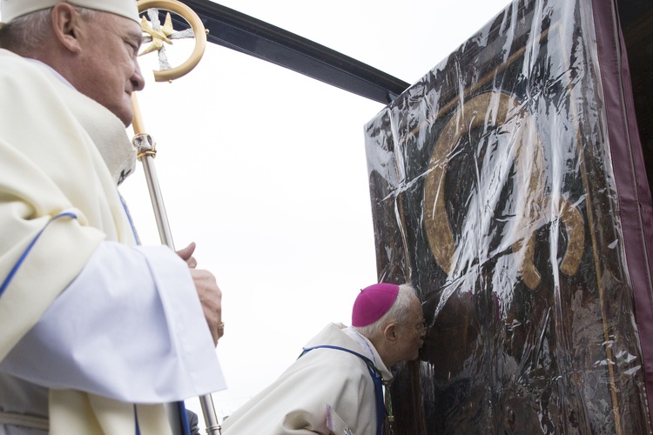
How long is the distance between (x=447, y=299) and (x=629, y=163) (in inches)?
36.3

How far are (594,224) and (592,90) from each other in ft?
1.26

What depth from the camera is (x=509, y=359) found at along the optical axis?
229cm

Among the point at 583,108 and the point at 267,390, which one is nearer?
the point at 583,108

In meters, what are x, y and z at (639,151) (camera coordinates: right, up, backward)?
(0.87, 0.18, -1.98)

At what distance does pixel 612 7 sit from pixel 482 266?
918 mm

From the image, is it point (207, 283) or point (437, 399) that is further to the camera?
point (437, 399)

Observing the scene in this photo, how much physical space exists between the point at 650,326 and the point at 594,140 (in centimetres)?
53

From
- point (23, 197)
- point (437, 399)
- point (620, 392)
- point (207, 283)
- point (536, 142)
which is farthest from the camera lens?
point (437, 399)

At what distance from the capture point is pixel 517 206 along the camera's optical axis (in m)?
2.29

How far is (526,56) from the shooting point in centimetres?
232

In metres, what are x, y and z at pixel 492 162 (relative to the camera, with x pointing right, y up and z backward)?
(0.57, 0.19, -2.44)

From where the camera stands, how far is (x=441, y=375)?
2.68m

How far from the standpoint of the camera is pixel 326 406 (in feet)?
8.57

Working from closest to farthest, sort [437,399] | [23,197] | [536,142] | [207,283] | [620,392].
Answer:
1. [23,197]
2. [207,283]
3. [620,392]
4. [536,142]
5. [437,399]

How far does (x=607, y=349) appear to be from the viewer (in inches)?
74.5

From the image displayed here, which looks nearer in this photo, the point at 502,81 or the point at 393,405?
the point at 502,81

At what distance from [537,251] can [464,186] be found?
1.53 feet

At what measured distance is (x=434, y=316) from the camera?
2770 millimetres

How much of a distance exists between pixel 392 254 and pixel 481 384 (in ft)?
2.53

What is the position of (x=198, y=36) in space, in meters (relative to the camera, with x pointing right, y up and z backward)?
(-0.42, 0.60, -2.36)

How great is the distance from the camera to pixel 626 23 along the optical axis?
274cm

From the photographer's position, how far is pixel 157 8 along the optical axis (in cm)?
244
